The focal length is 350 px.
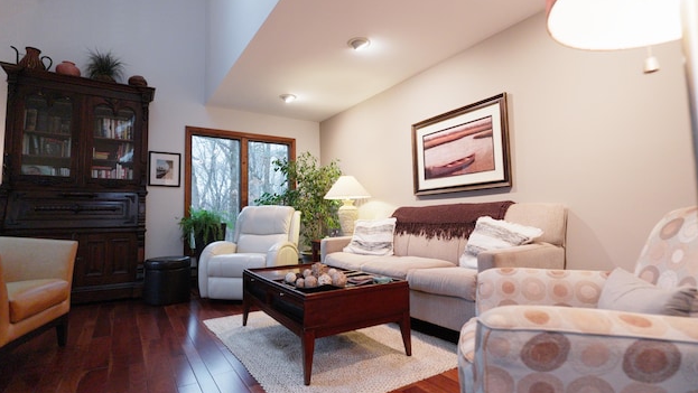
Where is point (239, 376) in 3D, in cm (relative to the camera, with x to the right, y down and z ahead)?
(-57, 94, 181)

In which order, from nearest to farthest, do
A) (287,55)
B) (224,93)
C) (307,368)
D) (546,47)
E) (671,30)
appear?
(671,30) → (307,368) → (546,47) → (287,55) → (224,93)

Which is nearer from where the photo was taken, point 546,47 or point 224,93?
point 546,47

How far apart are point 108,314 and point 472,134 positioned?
3.56 meters

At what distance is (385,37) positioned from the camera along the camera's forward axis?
2897mm

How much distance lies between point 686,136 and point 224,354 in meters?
2.90

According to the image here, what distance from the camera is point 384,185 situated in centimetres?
411

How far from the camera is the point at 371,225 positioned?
3.46 metres

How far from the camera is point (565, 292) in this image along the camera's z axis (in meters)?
1.23

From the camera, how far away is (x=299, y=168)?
16.2ft

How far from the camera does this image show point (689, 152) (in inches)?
76.8

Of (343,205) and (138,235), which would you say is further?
(343,205)

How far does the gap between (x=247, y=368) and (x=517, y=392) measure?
1541 millimetres

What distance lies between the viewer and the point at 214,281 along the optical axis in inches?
131

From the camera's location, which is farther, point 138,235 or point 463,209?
point 138,235

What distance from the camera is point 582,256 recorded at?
2360 mm

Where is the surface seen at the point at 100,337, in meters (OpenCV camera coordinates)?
(-1.74, 0.99, 2.43)

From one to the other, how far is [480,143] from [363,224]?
1325 mm

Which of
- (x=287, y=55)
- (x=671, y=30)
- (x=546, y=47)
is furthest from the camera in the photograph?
(x=287, y=55)

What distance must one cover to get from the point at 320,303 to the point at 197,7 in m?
4.56

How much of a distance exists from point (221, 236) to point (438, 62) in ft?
10.1

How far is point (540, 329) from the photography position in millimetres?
745

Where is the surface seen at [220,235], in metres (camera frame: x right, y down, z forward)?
(-1.52, 0.46, 4.12)
